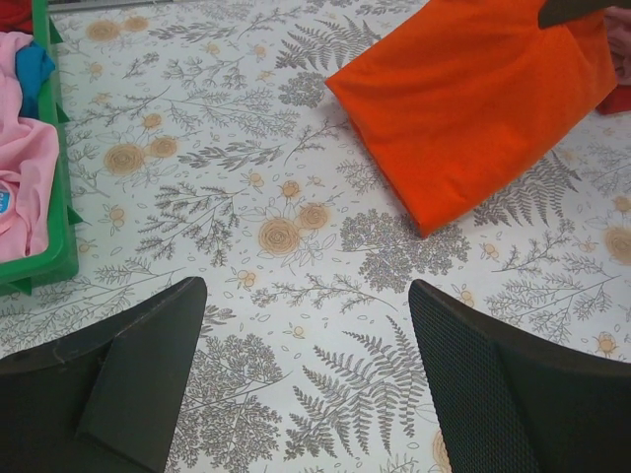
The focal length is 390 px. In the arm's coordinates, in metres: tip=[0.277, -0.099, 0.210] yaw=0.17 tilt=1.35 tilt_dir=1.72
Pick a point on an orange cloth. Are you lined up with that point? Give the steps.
Orange cloth: pixel (456, 102)
Spot straight below the gripper: (280, 367)
Offset right in the image: about 0.153 m
Offset up in the image: about 0.231 m
Image right, in the arm's axes = (cos(yaw), sin(yaw)) = (cos(0.17), sin(0.17)) = (0.986, 0.169)
Image up, in the arm's axes = (-sin(yaw), cos(yaw)) = (-0.169, 0.986)
Move = offset right * image right + offset up * image up = 0.153 * (0.986, 0.169) + 0.231 * (-0.169, 0.986) = (0.112, 0.254) m
Goal = tip + move = (0.277, -0.099) + (0.112, 0.254) = (0.389, 0.155) m
Length of the move = sqrt(0.112^2 + 0.254^2) = 0.278 m
Lined up (within 0.02 m)? 0.278 >= 0.02, so no
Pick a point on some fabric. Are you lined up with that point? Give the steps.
Fabric: pixel (30, 145)
Spot straight below the gripper: (280, 367)
Offset right in the image: about -0.216 m
Offset up in the image: about 0.157 m
Image right, in the arm's axes = (cos(yaw), sin(yaw)) = (cos(0.17), sin(0.17)) = (0.986, 0.169)
Image up, in the arm's axes = (-sin(yaw), cos(yaw)) = (-0.169, 0.986)
Move = offset right * image right + offset up * image up = -0.216 * (0.986, 0.169) + 0.157 * (-0.169, 0.986) = (-0.240, 0.118) m
Goal = tip + move = (0.277, -0.099) + (-0.240, 0.118) = (0.037, 0.019) m
Length of the move = sqrt((-0.240)^2 + 0.118^2) = 0.267 m
Lined up (within 0.02 m)? 0.267 >= 0.02, so no
